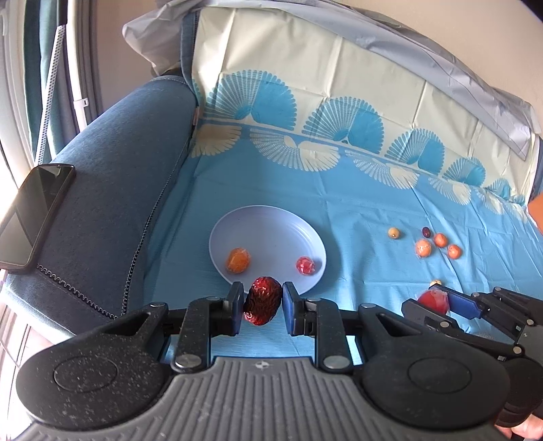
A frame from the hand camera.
Figure out whether the wrinkled dark red date near x=263, y=300 or the small wrapped red fruit near x=305, y=265 is nearer the camera.
The wrinkled dark red date
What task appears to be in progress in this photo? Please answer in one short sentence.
Small items resembling fruit appear to be being moved between the blue surface and the plate.
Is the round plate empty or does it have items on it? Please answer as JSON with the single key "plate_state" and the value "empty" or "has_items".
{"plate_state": "has_items"}
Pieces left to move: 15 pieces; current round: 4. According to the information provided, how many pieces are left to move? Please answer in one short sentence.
There are 15 pieces left to move.
How much is the width of the orange fruit near x=238, y=260? Roughly is fine.
3cm
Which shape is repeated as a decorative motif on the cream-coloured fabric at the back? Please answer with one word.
Fan
camera to the blue sofa armrest near x=112, y=189 distance pls
Roughly is fine.
29cm
